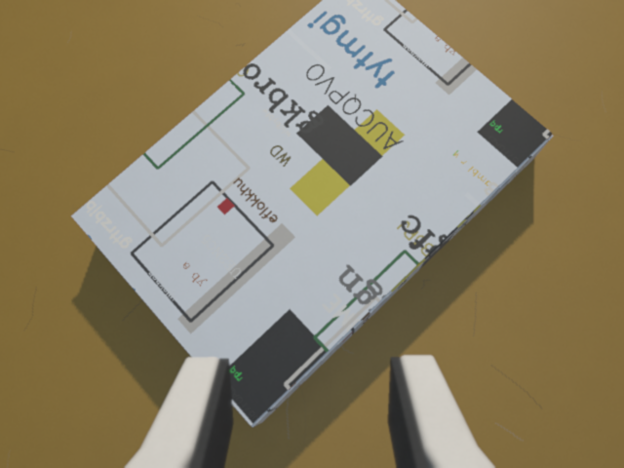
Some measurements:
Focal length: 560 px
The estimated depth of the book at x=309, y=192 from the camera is 0.291 m.
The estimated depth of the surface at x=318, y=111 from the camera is 0.302 m.
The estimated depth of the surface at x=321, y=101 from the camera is 0.303 m.
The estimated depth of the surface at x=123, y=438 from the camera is 0.298 m.
